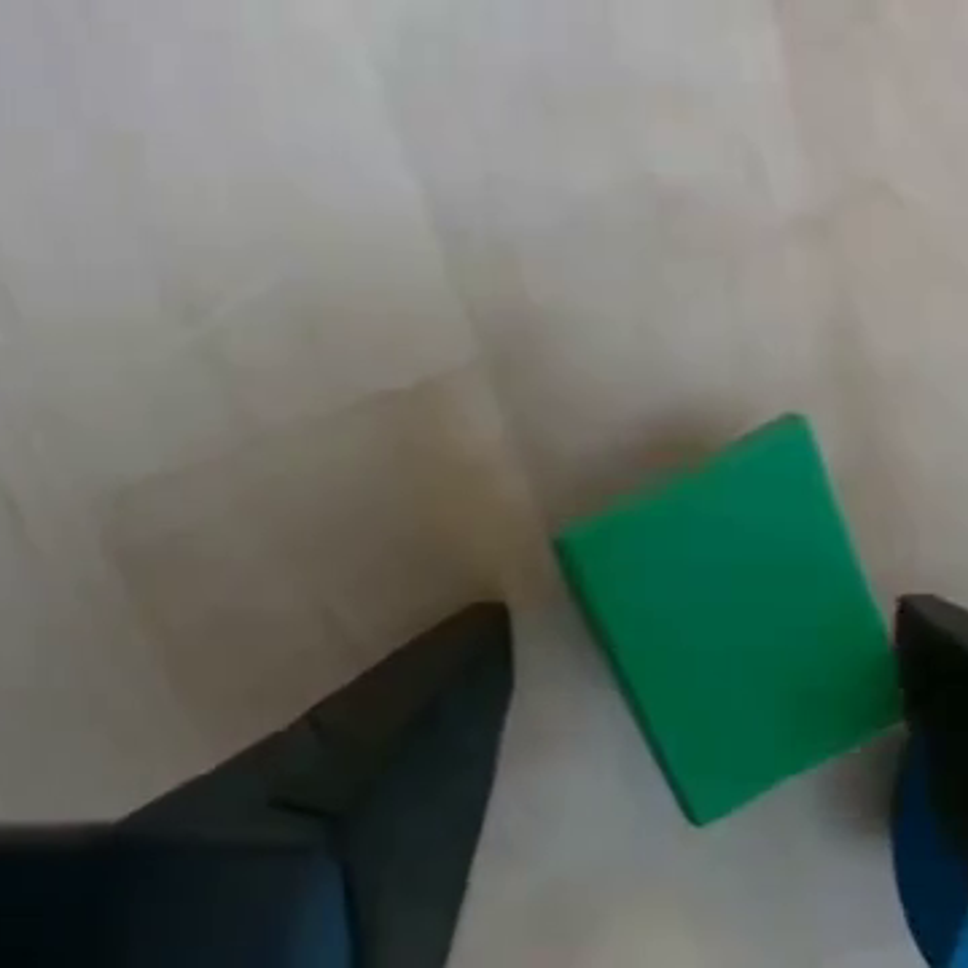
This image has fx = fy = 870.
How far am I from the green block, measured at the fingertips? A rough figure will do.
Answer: 22 millimetres.
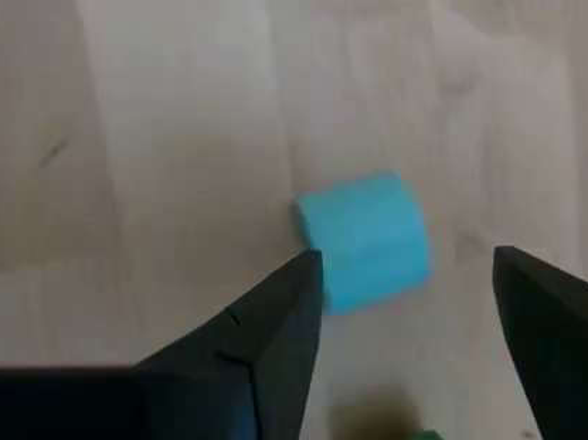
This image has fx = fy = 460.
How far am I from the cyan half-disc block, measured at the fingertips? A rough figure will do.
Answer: 21 millimetres.
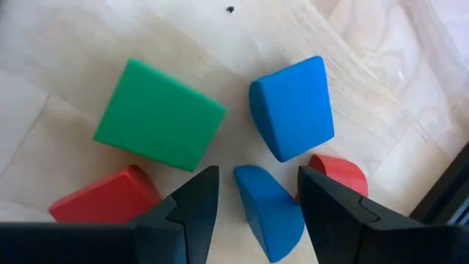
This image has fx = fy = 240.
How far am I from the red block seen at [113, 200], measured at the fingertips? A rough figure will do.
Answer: 60 millimetres.
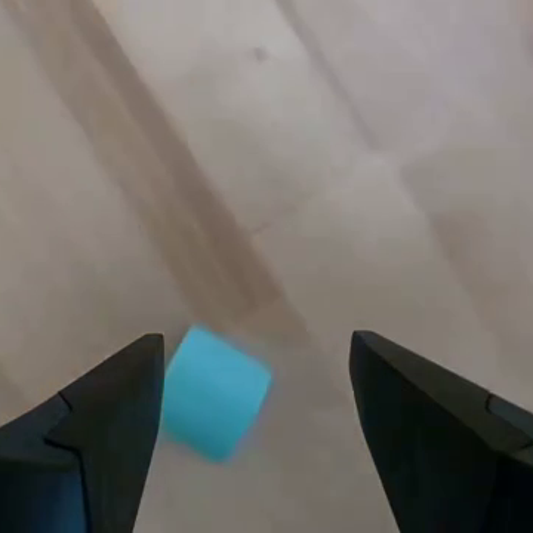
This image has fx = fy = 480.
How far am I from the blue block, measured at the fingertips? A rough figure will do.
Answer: 38 millimetres.
